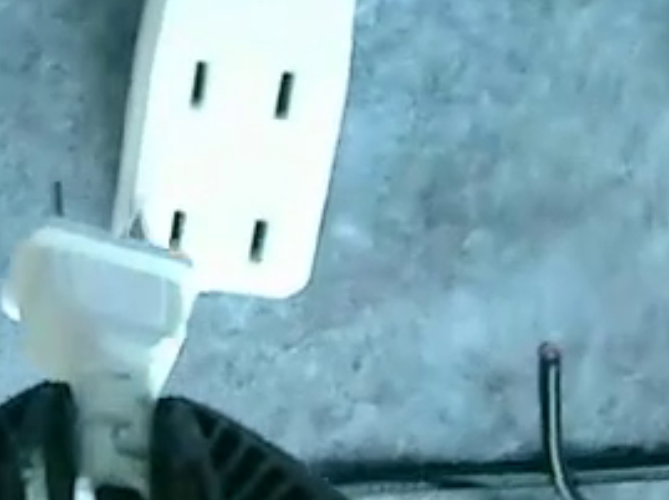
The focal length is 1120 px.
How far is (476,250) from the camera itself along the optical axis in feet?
0.645

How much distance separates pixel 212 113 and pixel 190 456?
5.9 centimetres

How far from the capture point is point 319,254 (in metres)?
0.191

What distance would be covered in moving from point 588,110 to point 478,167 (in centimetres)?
2.0

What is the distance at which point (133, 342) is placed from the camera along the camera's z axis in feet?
0.400

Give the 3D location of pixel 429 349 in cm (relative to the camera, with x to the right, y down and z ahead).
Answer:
(1.7, 1.8, 20.4)

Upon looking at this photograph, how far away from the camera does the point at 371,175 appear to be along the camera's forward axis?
187 mm

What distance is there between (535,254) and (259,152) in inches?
2.41

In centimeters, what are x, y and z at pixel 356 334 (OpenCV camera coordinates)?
(0.4, 1.5, 19.9)

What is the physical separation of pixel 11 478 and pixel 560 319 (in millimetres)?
124

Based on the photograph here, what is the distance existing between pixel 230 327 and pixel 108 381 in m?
0.071

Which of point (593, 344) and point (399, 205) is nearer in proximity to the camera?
point (399, 205)

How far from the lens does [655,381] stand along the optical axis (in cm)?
21.7

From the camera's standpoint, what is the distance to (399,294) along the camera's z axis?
0.198 metres

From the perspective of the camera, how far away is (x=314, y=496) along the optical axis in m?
0.108

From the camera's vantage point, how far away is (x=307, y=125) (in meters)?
0.160

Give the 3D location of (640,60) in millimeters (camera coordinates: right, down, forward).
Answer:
(49, -31, 188)

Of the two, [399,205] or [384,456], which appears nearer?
[399,205]

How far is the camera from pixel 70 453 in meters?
0.117

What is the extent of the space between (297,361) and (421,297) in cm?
2.4
